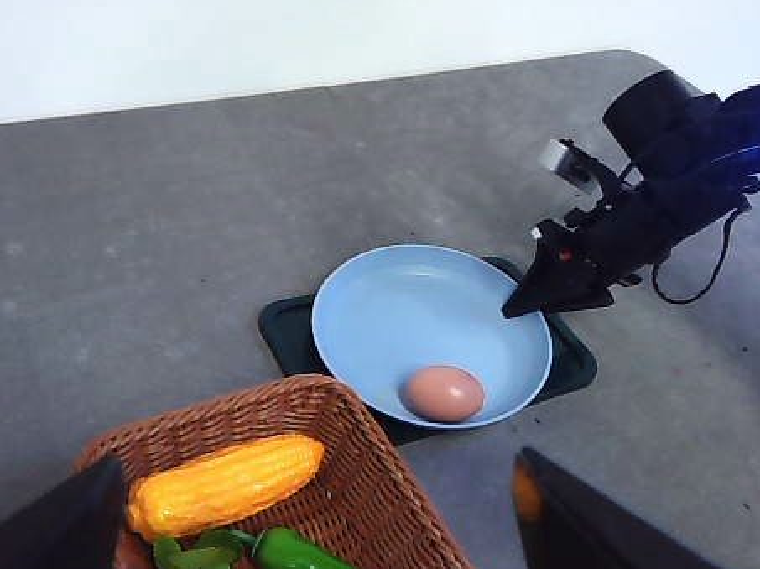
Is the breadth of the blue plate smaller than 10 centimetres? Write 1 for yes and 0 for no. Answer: 0
